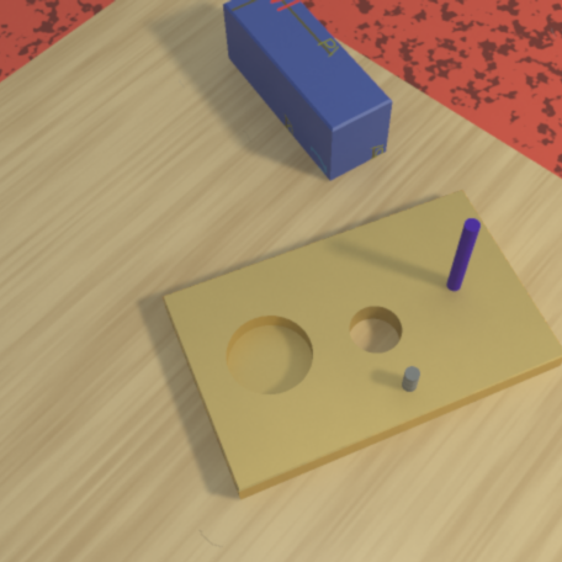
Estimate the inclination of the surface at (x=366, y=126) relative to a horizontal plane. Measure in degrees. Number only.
90
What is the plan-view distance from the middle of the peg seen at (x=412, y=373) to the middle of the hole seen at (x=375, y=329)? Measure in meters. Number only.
0.02
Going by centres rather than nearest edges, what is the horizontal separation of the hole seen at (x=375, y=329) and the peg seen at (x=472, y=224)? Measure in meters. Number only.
0.03
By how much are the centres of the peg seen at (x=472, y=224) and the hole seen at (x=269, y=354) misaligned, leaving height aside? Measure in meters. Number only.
0.07
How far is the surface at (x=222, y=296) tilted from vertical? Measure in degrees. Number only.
90
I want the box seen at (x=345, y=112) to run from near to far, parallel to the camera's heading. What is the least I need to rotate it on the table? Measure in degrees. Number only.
30
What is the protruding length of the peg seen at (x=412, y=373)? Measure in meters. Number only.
0.01
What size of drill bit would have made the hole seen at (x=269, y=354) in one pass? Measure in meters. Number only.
0.03
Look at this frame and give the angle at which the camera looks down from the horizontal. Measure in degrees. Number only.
60
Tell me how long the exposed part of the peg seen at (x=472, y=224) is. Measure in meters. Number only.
0.04
